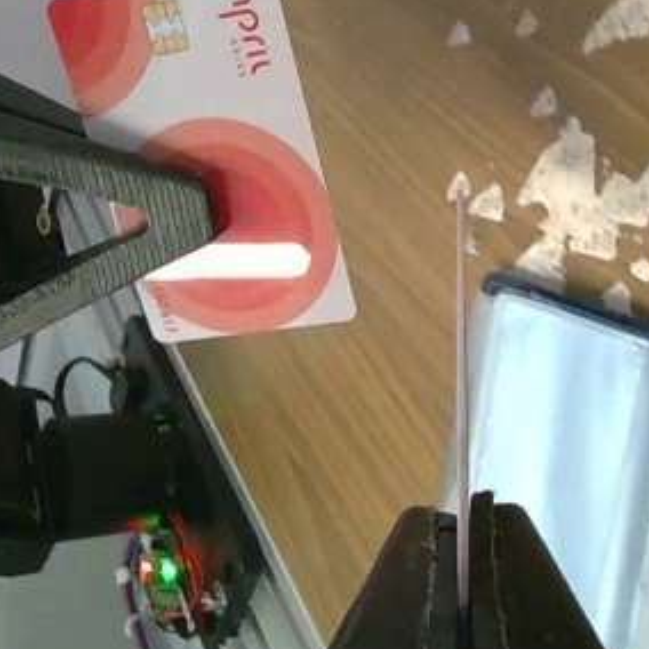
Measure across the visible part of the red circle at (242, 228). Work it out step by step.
True span: about 5.1 cm
Opposite edges: (232, 120), (253, 330)
Apparent span = sqrt((253 - 232)^2 + (330 - 120)^2) = 211 px
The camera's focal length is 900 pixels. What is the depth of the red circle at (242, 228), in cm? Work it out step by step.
Distance from the camera = focal length * true span / apparent span = 900 * 5.1 / 211 = 21.8 cm
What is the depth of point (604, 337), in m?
0.233
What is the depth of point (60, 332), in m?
0.654
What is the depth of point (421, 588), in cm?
7.3
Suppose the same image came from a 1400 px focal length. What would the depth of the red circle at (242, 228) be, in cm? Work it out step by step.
Distance from the camera = focal length * true span / apparent span = 1400 * 5.1 / 211 = 33.8 cm
